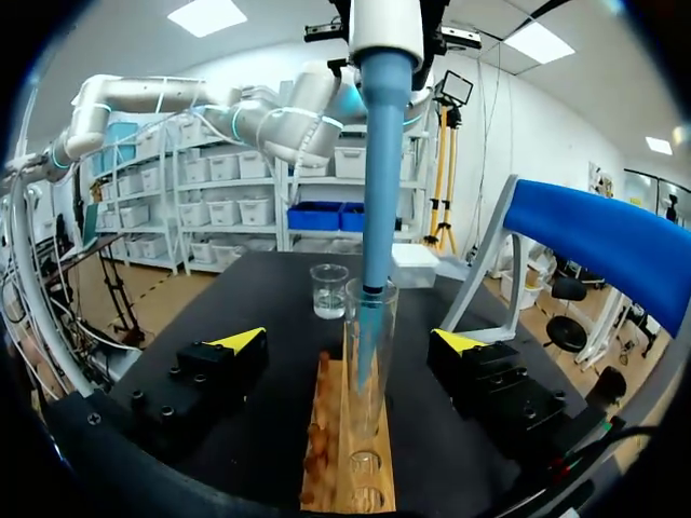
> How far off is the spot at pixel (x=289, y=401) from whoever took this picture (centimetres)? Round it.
22 cm
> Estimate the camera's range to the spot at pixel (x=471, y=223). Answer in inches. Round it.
92 in
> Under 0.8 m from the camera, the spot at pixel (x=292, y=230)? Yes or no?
No
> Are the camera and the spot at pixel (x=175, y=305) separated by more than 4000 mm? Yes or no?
No
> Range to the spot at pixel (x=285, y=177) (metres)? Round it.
1.70 m
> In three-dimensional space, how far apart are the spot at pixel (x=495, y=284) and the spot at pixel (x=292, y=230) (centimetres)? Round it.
219 cm
